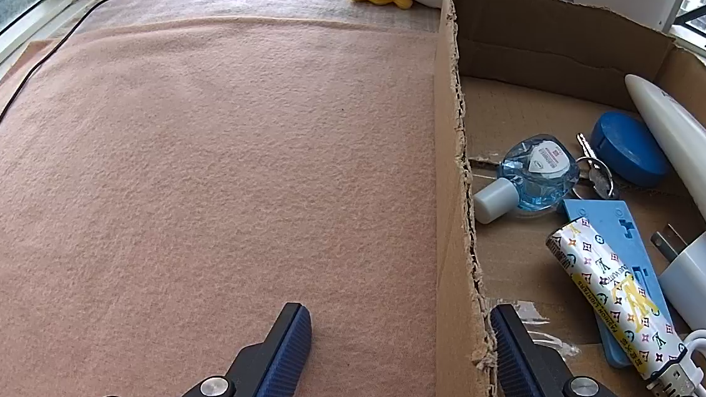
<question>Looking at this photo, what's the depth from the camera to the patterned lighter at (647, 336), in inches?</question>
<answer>About 4 inches.</answer>
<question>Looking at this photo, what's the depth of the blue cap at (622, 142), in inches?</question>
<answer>About 7 inches.</answer>
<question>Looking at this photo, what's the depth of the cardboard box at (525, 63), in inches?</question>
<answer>About 8 inches.</answer>
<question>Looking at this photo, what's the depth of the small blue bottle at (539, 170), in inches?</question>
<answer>About 6 inches.</answer>
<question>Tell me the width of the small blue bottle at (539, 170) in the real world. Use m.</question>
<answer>Close to 0.03 metres.</answer>
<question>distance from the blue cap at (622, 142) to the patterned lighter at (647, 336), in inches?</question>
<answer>4 inches</answer>
